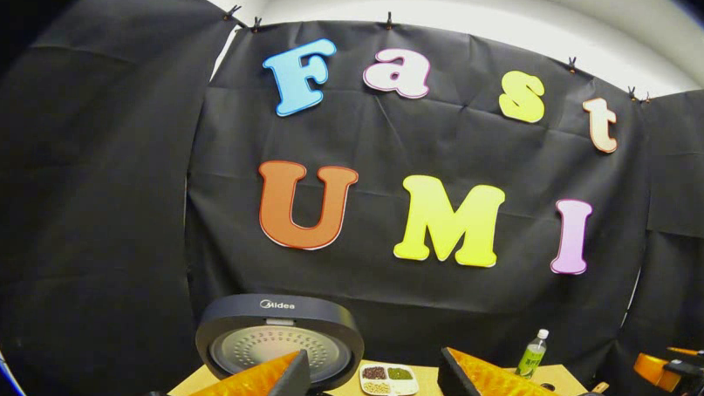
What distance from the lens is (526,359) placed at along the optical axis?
0.524 m

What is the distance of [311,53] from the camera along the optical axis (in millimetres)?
887

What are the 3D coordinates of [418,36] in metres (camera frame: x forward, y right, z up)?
(0.856, 0.216, 0.696)

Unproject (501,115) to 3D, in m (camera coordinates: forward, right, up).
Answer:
(0.799, 0.480, 0.331)

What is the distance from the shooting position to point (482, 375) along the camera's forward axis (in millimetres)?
90

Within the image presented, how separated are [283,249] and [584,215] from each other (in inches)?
39.39

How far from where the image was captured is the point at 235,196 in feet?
2.866

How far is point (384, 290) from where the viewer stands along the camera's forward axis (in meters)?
0.817

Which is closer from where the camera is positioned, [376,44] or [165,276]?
[165,276]

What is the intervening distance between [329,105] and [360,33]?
1.236ft

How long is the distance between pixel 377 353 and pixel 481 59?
1236 millimetres

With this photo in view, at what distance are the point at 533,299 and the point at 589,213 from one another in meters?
0.385

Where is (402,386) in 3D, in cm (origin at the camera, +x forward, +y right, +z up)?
(54.1, 11.4, -53.5)

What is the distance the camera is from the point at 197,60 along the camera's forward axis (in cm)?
76.9

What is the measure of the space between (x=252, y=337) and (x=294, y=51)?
39.73 inches

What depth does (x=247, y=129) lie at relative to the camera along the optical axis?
891 millimetres

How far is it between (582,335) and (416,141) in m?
0.935

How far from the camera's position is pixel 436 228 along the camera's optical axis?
822mm

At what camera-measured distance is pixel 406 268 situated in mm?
821
